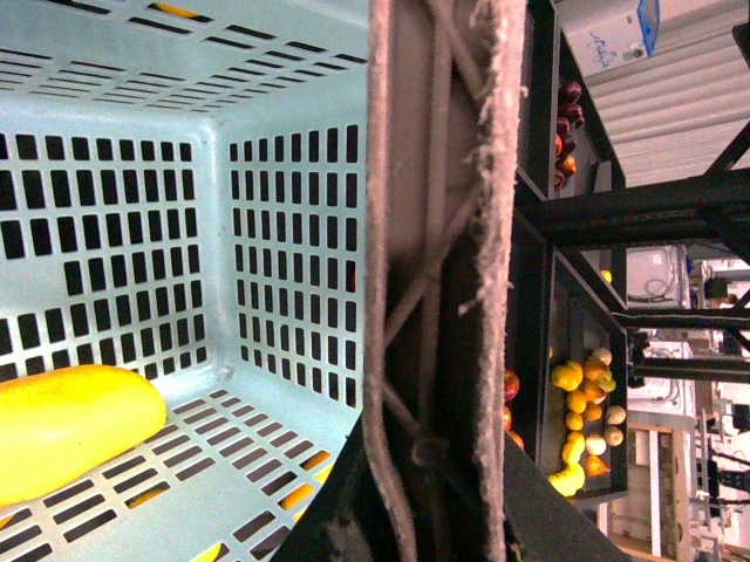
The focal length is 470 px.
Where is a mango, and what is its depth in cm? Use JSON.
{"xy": [70, 432], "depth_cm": 25.2}
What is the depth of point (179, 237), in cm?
33.5
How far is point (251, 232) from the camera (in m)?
0.337
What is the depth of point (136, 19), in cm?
16.6
